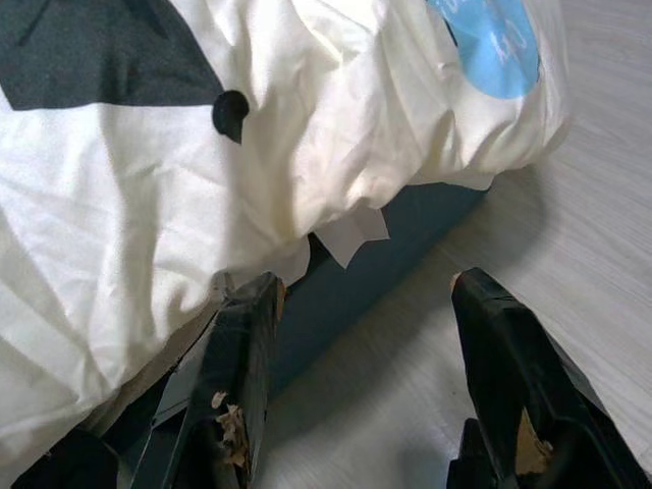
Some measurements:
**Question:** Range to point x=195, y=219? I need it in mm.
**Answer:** Around 142 mm.

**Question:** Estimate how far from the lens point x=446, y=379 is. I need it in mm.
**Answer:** Around 467 mm.

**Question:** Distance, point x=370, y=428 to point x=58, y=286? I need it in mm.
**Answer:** Around 413 mm.

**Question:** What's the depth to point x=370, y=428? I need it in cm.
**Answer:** Around 47.3 cm.

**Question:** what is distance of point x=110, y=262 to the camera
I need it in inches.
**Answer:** Around 5.4 in.

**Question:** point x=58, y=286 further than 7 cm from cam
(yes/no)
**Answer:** Yes.

